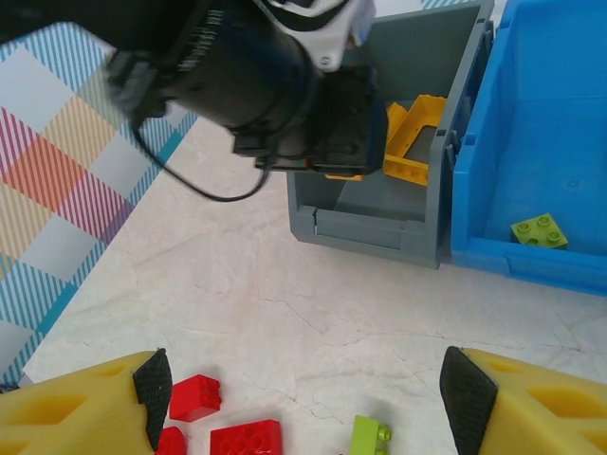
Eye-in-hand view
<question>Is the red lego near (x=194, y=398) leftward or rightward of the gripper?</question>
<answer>Left, as far as I can tell.</answer>
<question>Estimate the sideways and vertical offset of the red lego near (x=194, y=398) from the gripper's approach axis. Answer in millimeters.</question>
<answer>It's 103 millimeters to the left and 233 millimeters down.</answer>
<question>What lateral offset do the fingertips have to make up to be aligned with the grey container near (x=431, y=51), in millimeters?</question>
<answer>143 millimeters to the right.</answer>
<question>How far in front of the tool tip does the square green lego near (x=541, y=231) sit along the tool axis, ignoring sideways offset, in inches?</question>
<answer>Something like 8.3 inches.</answer>
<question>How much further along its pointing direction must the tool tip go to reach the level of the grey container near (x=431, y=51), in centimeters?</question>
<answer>38.7 centimeters forward.</answer>
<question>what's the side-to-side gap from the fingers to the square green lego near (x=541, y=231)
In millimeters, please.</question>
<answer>About 201 millimeters to the right, I think.</answer>
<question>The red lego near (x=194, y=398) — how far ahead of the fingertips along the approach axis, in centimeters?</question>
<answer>The red lego near (x=194, y=398): 18.1 centimeters.</answer>
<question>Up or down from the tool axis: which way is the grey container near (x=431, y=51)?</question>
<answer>Shift up.</answer>
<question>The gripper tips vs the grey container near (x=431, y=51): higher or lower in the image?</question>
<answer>The gripper tips are lower in the image.</answer>
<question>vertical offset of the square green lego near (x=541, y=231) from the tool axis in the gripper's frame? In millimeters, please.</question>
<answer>Go 67 millimeters down.</answer>
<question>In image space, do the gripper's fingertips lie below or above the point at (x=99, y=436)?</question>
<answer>In the image, the gripper's fingertips are above the point at (x=99, y=436).</answer>
